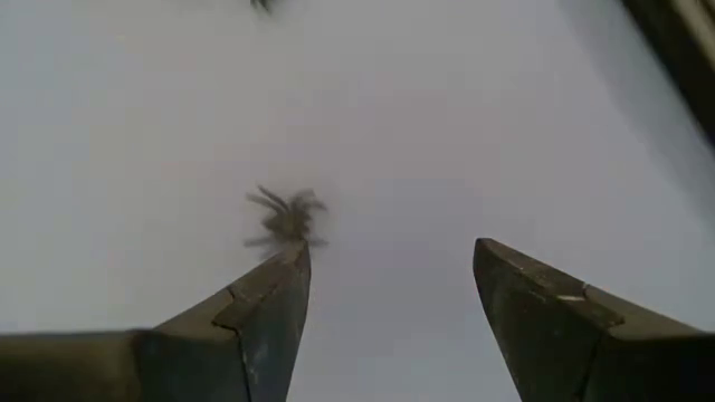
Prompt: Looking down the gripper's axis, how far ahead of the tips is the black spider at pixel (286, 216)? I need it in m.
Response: roughly 0.047 m

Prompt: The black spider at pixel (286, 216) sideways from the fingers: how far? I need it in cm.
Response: 4.0 cm to the left

